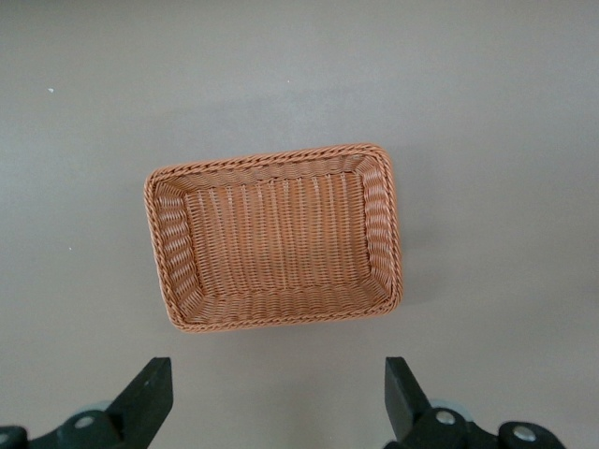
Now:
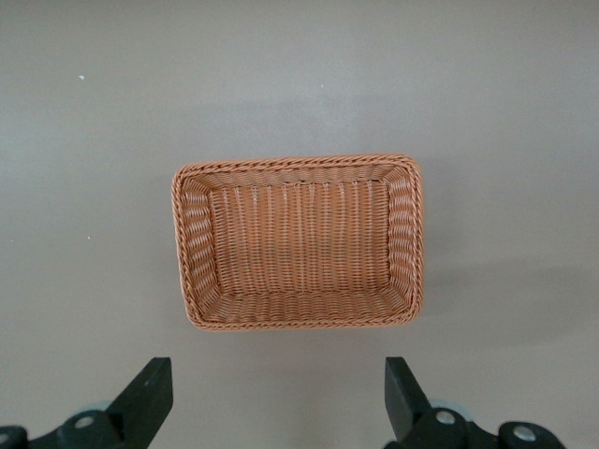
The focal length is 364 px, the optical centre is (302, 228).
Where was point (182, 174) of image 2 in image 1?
[154, 178]
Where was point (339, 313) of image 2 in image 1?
[321, 307]
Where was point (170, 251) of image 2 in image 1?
[149, 256]
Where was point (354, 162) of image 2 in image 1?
[322, 154]
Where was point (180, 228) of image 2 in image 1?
[155, 233]
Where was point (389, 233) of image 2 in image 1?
[366, 224]
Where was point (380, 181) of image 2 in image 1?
[353, 173]
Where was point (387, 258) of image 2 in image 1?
[367, 249]
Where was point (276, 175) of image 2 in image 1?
[248, 173]
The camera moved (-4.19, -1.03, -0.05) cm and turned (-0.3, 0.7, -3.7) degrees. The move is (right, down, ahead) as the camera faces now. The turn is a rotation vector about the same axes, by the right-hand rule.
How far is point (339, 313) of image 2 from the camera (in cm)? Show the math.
In image 1: (321, 307)
Lens distortion: small
Corrected for the turn = (321, 307) rotated by (0.3, -0.7, 3.7) degrees = (311, 306)
Disparity in x = 311 - 339 = -28 px
Pixels from centre = 311 - 302 = 9 px
Depth = (focal length · move right - pixels from centre · move ahead) / disparity = (364 · (-4.19) - 9 · (-0.05)) / (-28) = (-1525.16 - (-0.45)) / (-28) = -1524.71 / (-28) = 54.5 cm
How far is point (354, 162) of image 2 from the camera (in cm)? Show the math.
In image 1: (322, 154)
Lens distortion: small
Corrected for the turn = (322, 154) rotated by (0.3, -0.7, 3.7) degrees = (322, 153)
Disparity in x = 322 - 354 = -32 px
Pixels from centre = 322 - 302 = 20 px
Depth = (focal length · move right - pixels from centre · move ahead) / disparity = (364 · (-4.19) - 20 · (-0.05)) / (-32) = (-1525.16 - (-1)) / (-32) = -1524.16 / (-32) = 47.6 cm
